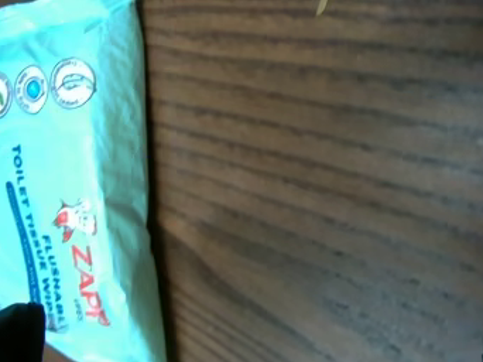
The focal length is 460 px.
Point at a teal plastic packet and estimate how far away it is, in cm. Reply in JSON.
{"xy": [43, 78], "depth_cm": 13.5}
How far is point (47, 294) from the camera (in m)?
0.15
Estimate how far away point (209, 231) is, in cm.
13.6
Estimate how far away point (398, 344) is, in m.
0.11
